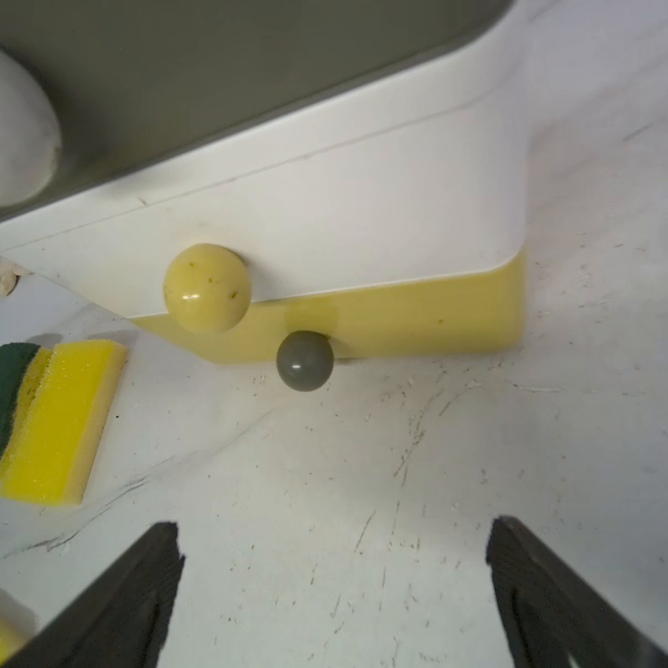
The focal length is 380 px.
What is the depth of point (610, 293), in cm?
17.5
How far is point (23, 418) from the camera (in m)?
0.33
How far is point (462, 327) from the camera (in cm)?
16.2
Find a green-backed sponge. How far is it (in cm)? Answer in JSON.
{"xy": [4, 395], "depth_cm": 32.9}
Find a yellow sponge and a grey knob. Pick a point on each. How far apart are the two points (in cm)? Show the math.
Yellow sponge: at (49, 462), depth ≈ 27.1 cm
Grey knob: at (305, 353), depth ≈ 17.8 cm
Difference in the image plane ≈ 20.8 cm
Depth difference = 27.1 − 17.8 = 9.3 cm
Total distance = √(difference in the image plane² + depth difference²) = √(20.8² + 9.3²) = 22.8 cm
